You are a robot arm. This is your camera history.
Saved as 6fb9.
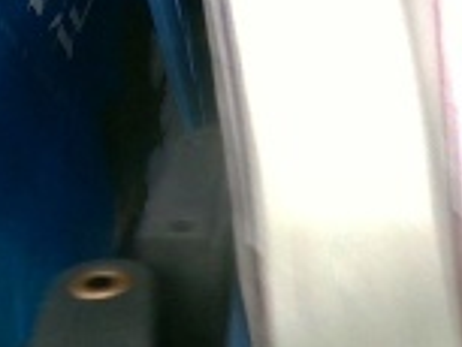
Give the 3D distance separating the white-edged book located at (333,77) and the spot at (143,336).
3.2 centimetres.
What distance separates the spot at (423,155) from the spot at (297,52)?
1.7 centimetres.
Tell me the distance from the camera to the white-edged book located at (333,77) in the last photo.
6.7 centimetres.
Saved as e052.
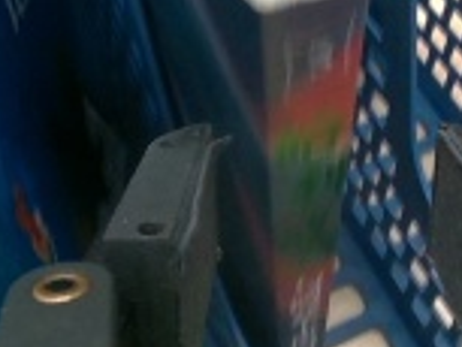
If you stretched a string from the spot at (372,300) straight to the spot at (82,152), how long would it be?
15.1 centimetres.
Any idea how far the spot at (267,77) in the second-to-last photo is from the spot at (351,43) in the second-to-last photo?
0.9 centimetres.
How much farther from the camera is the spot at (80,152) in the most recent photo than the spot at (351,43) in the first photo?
22.2 centimetres.
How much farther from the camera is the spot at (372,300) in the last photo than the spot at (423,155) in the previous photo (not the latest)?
24.3 centimetres.
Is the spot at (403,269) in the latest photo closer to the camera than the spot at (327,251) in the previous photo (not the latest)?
Nope.
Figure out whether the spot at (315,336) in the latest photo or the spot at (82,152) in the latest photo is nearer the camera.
The spot at (315,336) in the latest photo.
